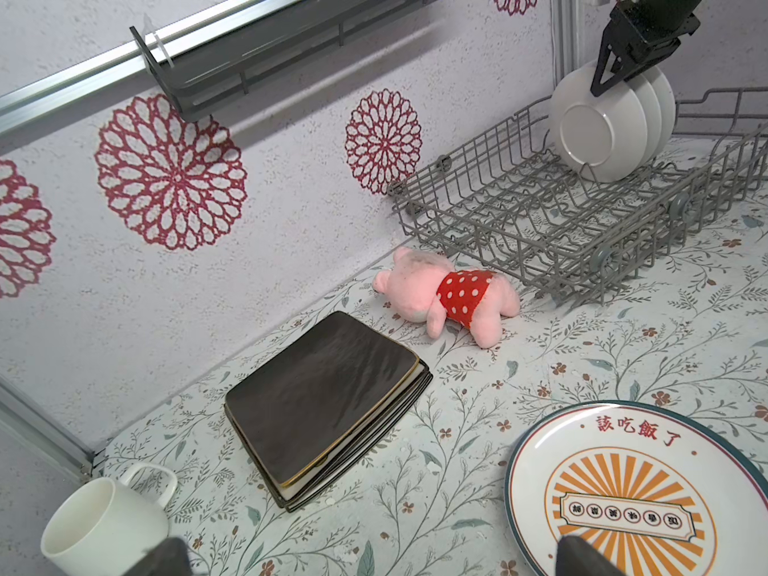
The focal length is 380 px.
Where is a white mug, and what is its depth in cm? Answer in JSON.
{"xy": [107, 524], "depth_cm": 39.0}
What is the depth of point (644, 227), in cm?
53.6
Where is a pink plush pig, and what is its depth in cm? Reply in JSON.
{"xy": [430, 293], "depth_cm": 52.3}
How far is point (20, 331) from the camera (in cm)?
56.9
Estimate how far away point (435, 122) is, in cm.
77.2
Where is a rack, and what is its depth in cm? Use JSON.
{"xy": [498, 205], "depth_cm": 74.9}
